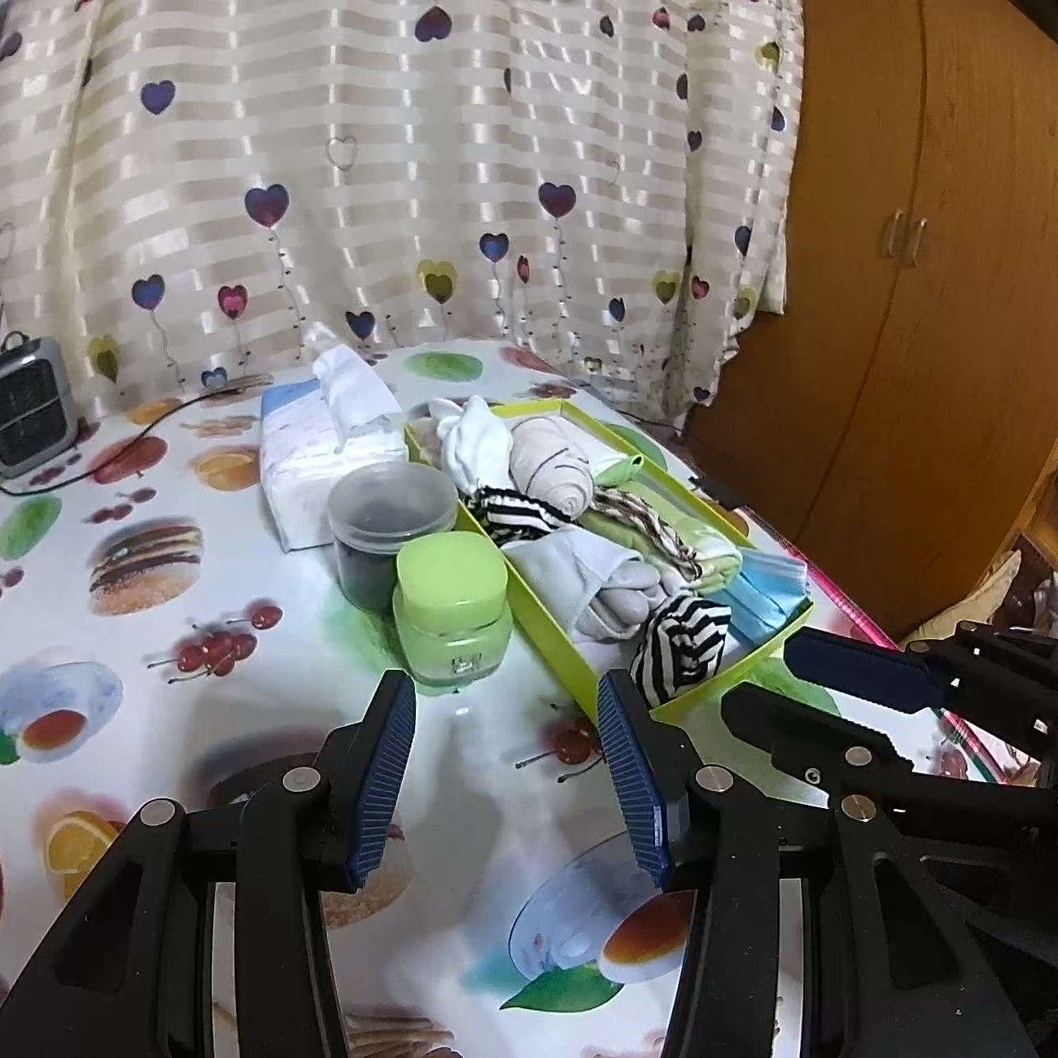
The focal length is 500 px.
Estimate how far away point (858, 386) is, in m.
0.748
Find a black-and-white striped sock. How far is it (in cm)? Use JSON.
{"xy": [680, 644], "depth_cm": 22.8}
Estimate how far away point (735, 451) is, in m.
1.065
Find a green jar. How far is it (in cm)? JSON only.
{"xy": [452, 611], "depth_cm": 20.6}
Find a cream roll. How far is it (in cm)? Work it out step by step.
Pixel: (554, 472)
Opposite edges: (513, 480), (587, 460)
Size in the image = √((587 - 513)² + (480 - 460)²) = 77 px
Real size ≈ 4.9 cm
Distance from the camera = focal length · real size / size in the image = 500 · 4.9 / 77 = 31.8 cm
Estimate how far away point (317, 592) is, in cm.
28.0
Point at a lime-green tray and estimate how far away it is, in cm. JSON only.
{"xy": [709, 692], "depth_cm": 22.9}
